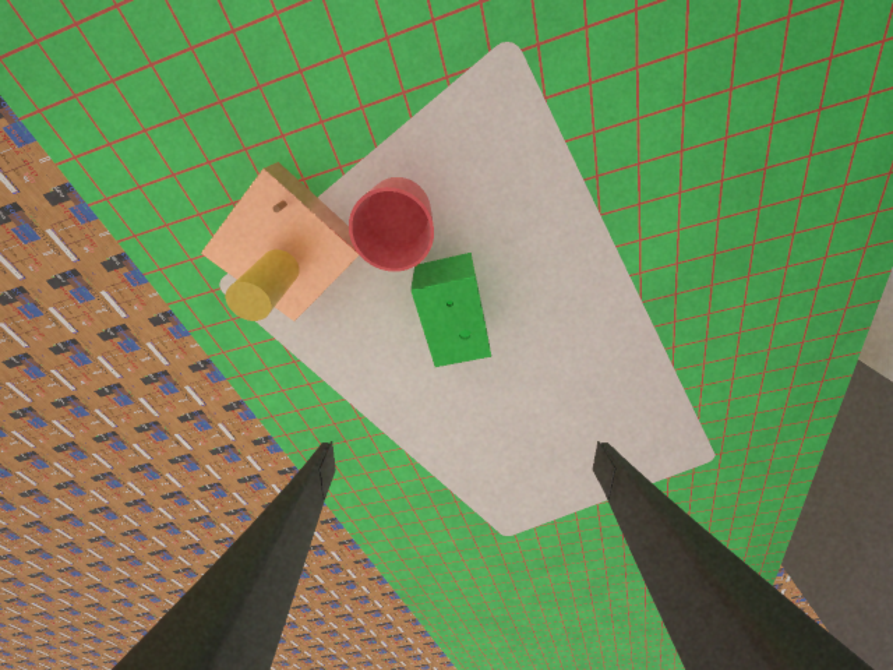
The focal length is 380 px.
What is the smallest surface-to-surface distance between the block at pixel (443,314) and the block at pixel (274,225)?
37 mm

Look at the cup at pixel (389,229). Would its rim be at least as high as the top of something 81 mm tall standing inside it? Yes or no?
no

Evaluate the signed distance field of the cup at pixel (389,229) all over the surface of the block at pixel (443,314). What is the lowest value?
15 mm

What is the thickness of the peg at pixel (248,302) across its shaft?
24 mm

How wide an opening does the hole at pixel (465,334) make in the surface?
8 mm

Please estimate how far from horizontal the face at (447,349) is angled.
0 degrees

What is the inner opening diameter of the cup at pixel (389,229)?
45 mm

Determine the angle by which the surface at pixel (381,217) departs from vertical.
90 degrees

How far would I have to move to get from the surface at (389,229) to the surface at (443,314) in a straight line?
67 mm

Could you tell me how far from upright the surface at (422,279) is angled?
0 degrees

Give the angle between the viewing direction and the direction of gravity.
33 degrees

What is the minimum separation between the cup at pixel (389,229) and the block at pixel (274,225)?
10 mm

